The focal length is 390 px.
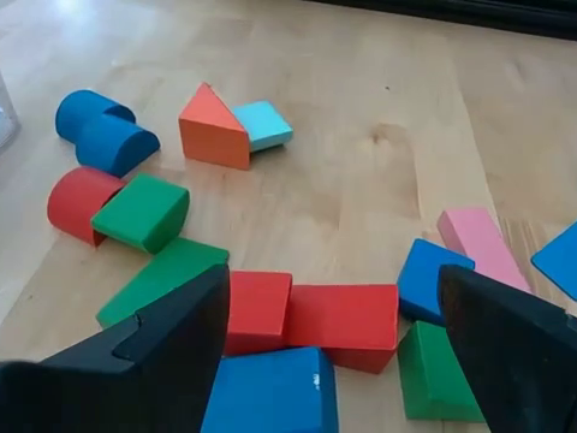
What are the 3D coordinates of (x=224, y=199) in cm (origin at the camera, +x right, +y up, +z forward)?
(-3.6, 1.0, 22.2)

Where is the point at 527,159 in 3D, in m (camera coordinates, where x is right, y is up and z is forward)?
(0.168, 0.040, 0.269)

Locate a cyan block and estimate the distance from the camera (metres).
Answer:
(265, 124), 0.240 metres

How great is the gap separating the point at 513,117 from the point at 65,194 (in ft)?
1.03

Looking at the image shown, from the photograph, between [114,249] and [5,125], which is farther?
[5,125]

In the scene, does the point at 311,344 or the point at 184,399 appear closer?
the point at 184,399

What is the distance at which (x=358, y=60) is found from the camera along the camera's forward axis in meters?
0.34

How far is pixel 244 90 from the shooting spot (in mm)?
297

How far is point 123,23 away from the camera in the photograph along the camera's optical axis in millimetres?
353

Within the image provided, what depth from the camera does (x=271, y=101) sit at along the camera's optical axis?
0.29 meters

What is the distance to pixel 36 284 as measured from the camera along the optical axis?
0.18 m

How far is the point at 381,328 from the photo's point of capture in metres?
0.15

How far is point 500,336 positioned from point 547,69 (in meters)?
0.39

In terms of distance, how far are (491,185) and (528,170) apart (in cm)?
3.7

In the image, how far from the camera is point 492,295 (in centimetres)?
8.2

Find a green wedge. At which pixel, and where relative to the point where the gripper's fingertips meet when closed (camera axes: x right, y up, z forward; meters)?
(433,373), offset (0.041, -0.037, 0.032)

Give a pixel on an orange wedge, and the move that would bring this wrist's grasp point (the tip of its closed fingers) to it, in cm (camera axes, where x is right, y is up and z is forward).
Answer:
(210,125), offset (-5.5, 7.1, 11.0)

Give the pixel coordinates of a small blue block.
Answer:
(433,279)

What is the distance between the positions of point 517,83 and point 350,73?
0.15 metres

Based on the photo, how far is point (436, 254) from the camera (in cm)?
18.2

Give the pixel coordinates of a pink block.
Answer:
(483,244)

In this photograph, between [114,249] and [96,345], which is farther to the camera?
[114,249]
